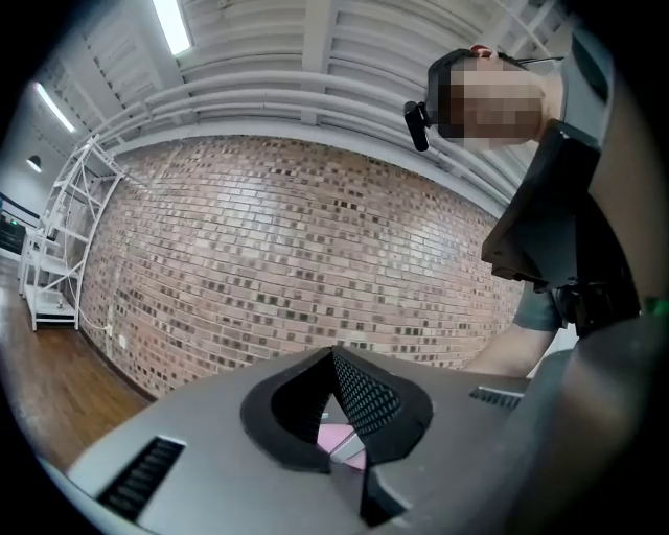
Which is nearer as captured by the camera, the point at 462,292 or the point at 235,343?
the point at 235,343

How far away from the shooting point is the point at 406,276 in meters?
1.034

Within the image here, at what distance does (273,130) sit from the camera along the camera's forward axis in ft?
3.822

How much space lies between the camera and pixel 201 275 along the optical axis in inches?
32.48

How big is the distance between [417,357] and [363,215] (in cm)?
107.4

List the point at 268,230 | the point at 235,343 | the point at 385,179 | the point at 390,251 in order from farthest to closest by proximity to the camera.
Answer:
the point at 385,179
the point at 390,251
the point at 268,230
the point at 235,343

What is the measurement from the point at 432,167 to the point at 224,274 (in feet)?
6.938

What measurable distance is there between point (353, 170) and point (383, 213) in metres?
0.445

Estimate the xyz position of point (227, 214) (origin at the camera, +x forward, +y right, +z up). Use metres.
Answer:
(0.938, -0.732, 0.345)

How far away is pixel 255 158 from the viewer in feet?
3.530

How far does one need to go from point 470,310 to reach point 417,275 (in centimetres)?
65.8

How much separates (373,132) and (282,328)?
6.628 ft

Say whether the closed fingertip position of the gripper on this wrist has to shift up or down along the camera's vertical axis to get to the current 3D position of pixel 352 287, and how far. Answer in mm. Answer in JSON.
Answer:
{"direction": "down", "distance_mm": 90}

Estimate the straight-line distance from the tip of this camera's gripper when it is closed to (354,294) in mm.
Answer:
861

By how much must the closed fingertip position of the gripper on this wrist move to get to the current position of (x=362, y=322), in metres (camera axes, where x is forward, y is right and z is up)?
(0.810, 0.165, -0.299)

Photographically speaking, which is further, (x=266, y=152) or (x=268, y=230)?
(x=266, y=152)

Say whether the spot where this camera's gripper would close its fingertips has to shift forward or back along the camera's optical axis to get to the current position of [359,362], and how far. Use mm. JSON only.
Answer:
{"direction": "back", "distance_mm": 27}

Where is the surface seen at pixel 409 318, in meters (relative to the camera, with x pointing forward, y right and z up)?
(0.971, 0.507, -0.361)

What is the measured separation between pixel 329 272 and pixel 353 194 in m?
0.619

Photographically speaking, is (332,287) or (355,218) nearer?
(332,287)

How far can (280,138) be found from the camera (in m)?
1.163

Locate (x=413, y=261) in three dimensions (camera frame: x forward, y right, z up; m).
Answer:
(1.070, 0.577, 0.022)

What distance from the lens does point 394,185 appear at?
1.213 m

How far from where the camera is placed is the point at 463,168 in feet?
3.862

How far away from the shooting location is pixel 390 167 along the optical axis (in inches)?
49.68

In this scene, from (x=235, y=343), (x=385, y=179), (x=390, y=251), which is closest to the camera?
(x=235, y=343)

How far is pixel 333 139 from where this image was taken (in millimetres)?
1231
